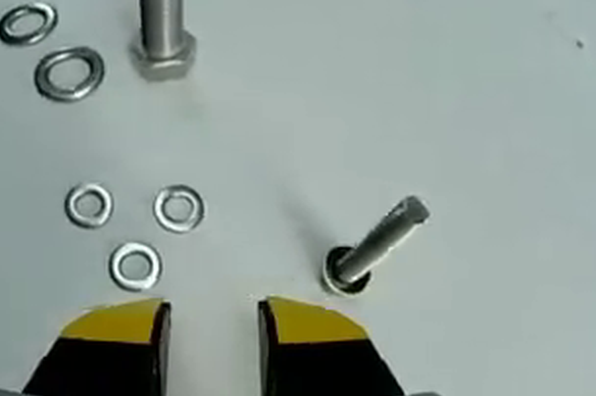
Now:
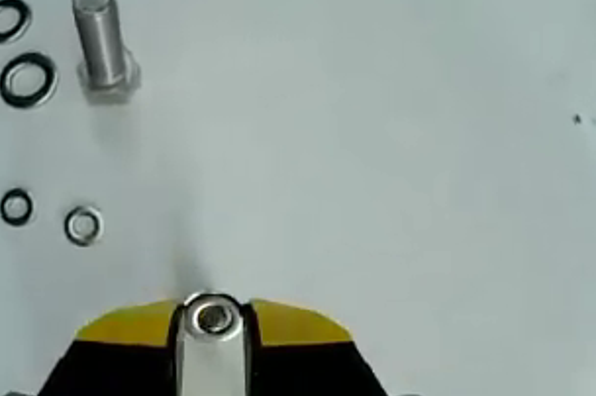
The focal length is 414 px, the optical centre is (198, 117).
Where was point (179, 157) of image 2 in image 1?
[260, 118]
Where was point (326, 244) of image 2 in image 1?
[426, 172]
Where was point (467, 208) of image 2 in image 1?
[522, 123]
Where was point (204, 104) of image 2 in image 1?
[267, 68]
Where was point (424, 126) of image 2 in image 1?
[460, 61]
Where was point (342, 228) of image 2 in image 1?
[433, 155]
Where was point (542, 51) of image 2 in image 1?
out of view
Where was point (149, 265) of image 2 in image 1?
[267, 232]
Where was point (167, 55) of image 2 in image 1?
[214, 32]
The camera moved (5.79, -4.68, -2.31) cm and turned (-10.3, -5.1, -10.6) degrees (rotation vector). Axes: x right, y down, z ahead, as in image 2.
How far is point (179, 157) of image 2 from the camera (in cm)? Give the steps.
Match in image 1: (260, 118)
Lens distortion: small
Without the rotation = (260, 118) rotated by (10.3, 5.1, 10.6) degrees = (305, 58)
Disparity in x = 305 - 179 = 126 px
Pixels from centre = 305 - 198 = 107 px
Depth = (focal length · move right - pixels from centre · move ahead) / disparity = (414 · 5.79 - 107 · (-2.31)) / 126 = (2397.06 - (-247.17)) / 126 = 2644.23 / 126 = 21.0 cm
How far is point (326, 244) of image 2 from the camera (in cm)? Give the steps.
Match in image 1: (426, 172)
Lens distortion: too large to triangulate
Depth by eye ≈ 19.5 cm
